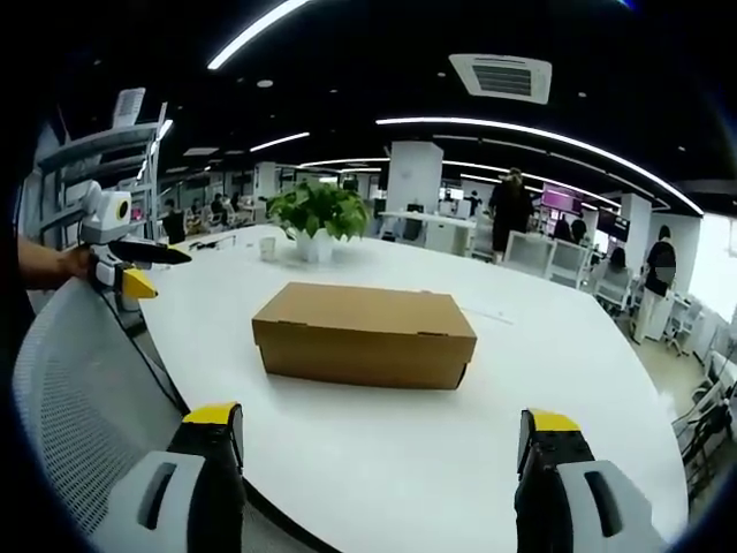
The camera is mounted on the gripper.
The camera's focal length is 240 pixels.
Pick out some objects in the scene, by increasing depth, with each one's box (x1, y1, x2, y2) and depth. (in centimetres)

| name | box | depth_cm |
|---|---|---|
| brown cardboard box | [252, 282, 477, 389] | 29.3 |
| green potted plant | [267, 183, 368, 263] | 72.6 |
| white cup | [259, 237, 276, 262] | 85.3 |
| white office chair | [502, 230, 557, 279] | 184.5 |
| white office chair | [550, 240, 590, 289] | 197.1 |
| purple display screen | [541, 184, 582, 215] | 243.1 |
| white office chair | [472, 217, 494, 260] | 301.2 |
| white office chair | [200, 204, 212, 232] | 459.8 |
| white office chair | [378, 215, 403, 241] | 501.9 |

